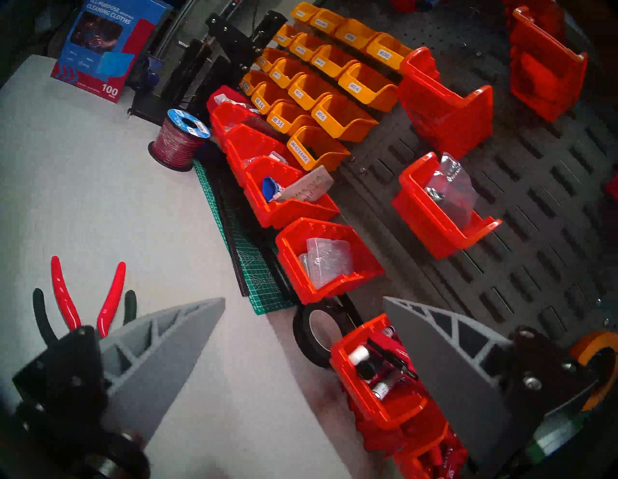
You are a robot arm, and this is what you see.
### Given the spot at (236, 140) and the spot at (424, 218), return the one closer to the camera. Reply in plain English.
It looks like the spot at (424, 218) is nearer.

### Measure how far the spot at (424, 218) and the spot at (191, 223) are from each other. Reply in plain English.
Approximately 0.349 meters.

### Which object lies further away from the lens, the spot at (305, 439) or the spot at (332, 73)? Reply in plain English.
That's the spot at (332, 73).

### Not the pixel distance, the real one: how far is the spot at (174, 172) from the spot at (305, 439)? Reply in plain English.
0.494 meters

